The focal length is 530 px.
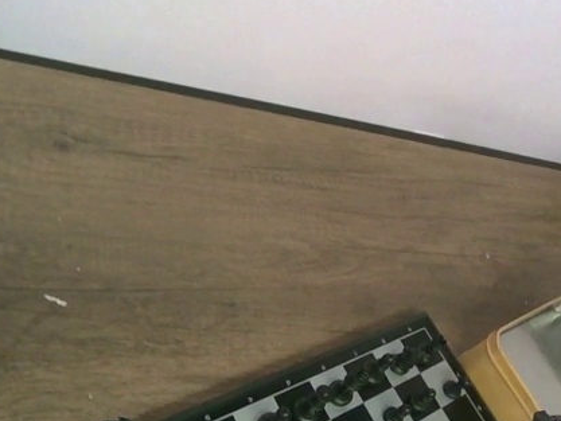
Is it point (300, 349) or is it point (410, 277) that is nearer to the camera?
point (300, 349)

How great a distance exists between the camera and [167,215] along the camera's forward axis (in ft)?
1.460

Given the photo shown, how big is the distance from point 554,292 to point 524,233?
0.273 feet

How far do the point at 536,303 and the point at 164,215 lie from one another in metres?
0.395

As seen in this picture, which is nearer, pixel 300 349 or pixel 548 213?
pixel 300 349

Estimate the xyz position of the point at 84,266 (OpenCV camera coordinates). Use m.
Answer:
(-0.140, 0.041, 0.389)

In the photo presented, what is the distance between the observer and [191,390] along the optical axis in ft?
1.173

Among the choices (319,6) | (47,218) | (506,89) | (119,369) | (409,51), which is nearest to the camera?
(119,369)

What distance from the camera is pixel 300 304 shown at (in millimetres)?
434

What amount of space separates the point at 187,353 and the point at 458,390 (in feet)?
0.708

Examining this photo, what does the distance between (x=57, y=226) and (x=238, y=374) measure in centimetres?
17.2

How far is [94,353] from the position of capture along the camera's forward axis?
352 mm

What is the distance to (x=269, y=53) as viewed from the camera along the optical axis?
0.567m

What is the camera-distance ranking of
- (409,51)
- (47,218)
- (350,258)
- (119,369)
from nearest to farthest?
1. (119,369)
2. (47,218)
3. (350,258)
4. (409,51)

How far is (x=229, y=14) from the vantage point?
527mm

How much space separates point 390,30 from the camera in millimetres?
568

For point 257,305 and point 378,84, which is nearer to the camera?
point 257,305

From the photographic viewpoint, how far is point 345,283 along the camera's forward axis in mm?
465

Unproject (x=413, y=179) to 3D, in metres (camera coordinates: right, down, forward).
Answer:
(0.153, -0.035, 0.599)

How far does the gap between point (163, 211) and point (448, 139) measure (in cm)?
43.7

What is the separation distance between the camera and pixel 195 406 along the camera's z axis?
33.5 centimetres

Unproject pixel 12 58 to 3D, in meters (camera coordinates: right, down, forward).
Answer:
(-0.241, -0.136, 0.513)

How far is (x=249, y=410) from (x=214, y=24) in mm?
367
